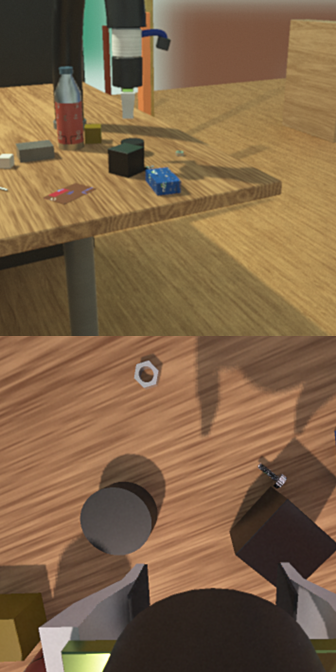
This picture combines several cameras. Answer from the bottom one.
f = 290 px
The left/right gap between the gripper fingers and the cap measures 7 centimetres to the left.
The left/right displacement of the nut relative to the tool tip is 5 centimetres to the left.
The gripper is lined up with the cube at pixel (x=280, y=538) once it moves 5 centimetres to the right and 0 centimetres up.
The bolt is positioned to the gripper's right.
